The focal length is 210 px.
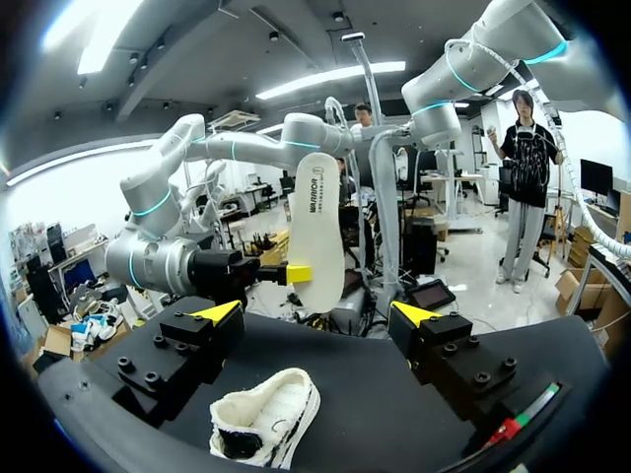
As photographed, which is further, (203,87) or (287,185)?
(287,185)

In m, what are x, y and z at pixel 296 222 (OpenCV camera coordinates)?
(-0.031, -0.013, 0.307)

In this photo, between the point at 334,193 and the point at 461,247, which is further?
the point at 461,247

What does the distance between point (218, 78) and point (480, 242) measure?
5.188 metres

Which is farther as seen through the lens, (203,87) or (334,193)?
(203,87)

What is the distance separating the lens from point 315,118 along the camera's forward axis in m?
0.555

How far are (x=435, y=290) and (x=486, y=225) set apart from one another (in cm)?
271.2

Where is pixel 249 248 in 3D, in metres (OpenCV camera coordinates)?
(-0.797, 0.210, 2.366)

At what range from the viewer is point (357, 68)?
2410mm

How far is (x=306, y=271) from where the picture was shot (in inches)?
11.80

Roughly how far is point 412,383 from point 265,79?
484.5cm

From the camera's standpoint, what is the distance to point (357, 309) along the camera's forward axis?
109.9cm

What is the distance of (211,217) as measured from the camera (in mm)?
1759

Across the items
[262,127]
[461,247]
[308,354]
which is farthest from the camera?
[262,127]

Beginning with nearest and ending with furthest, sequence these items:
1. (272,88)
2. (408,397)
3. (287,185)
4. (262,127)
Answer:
1. (408,397)
2. (272,88)
3. (262,127)
4. (287,185)

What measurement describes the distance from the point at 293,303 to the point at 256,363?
56.81 inches

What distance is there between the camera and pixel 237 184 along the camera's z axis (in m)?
5.819

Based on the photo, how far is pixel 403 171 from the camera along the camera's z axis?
3.160ft

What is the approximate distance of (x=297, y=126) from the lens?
53.7cm

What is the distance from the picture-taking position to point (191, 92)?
3.033 m

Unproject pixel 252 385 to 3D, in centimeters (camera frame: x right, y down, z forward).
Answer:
(-11.1, 26.6, 27.2)

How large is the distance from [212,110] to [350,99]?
3.623 metres

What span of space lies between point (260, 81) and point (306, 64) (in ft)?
3.488
